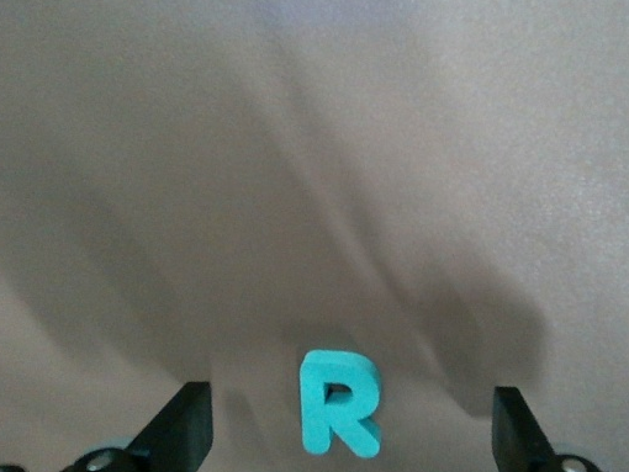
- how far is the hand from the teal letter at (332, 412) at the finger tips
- 0.7 inches
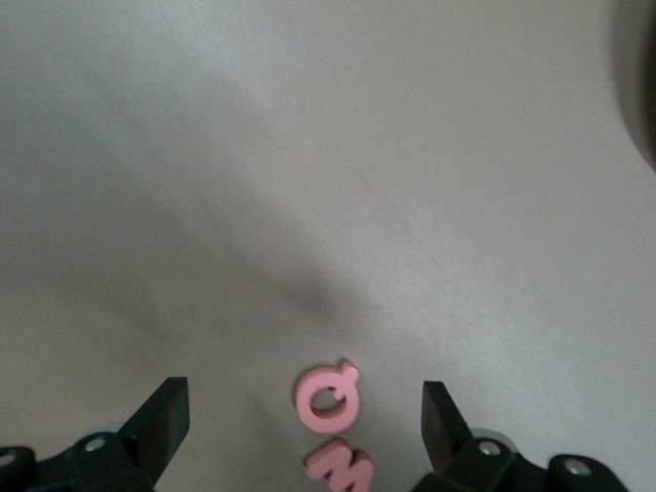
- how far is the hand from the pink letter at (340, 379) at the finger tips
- 1.4 inches
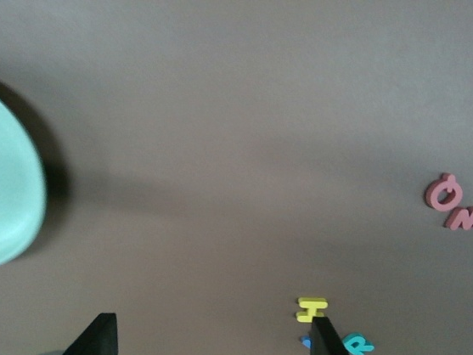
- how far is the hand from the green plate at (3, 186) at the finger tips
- 10.9 inches
